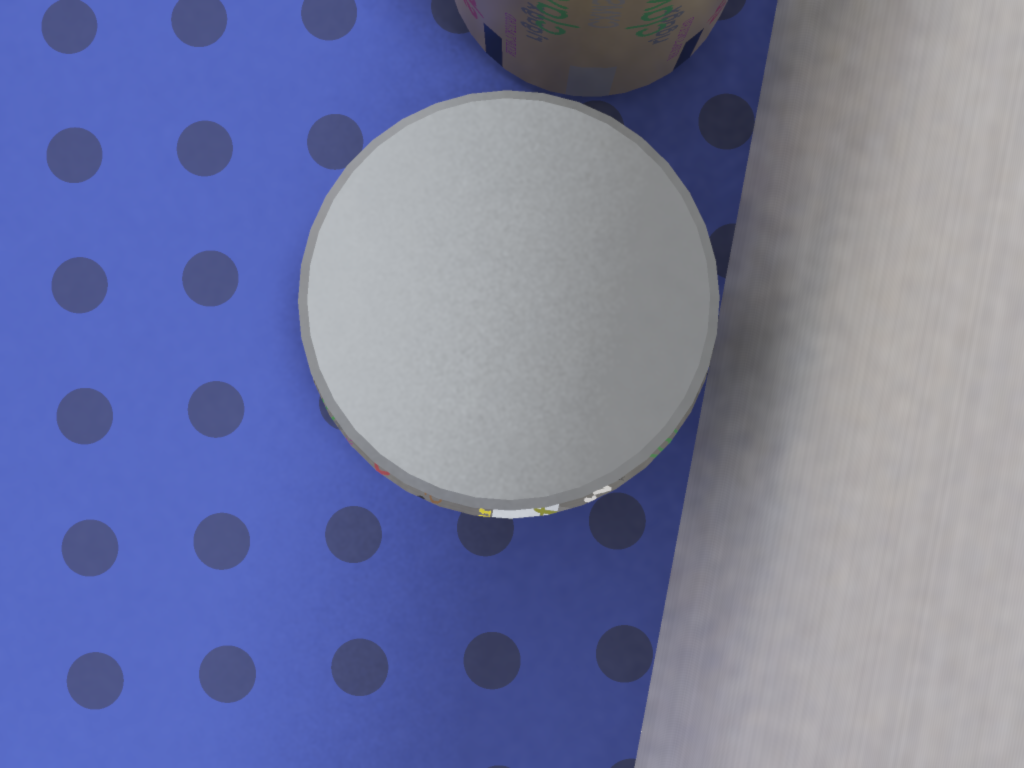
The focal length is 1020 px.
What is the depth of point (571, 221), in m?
0.18
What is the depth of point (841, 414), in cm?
15.4
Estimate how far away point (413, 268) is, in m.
0.18
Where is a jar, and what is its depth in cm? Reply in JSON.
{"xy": [508, 304], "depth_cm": 17.5}
